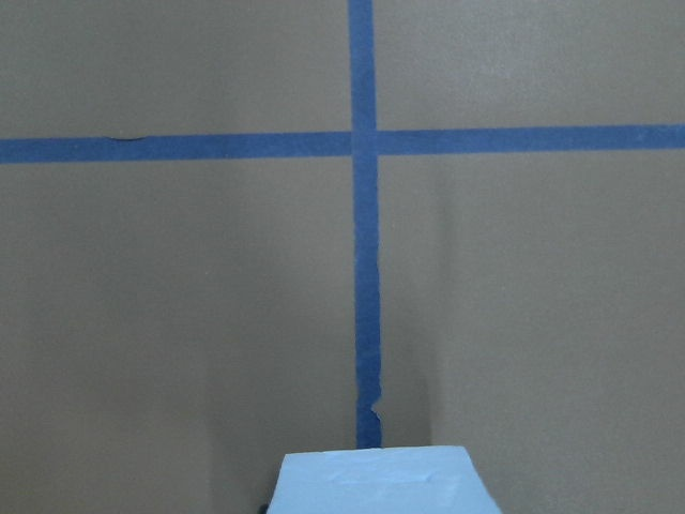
- viewer distance to pixel <219, 201>: 7.8 inches
- real distance pixel <219, 201> to pixel <247, 389>: 2.9 inches
- pixel <249, 433> z distance from camera: 7.6 inches
- spatial distance pixel <663, 384> to pixel <381, 122>: 5.9 inches
- depth at pixel <289, 231>: 7.7 inches
- distance camera to pixel <663, 384>: 7.5 inches
- pixel <381, 122> distance from lens: 7.8 inches
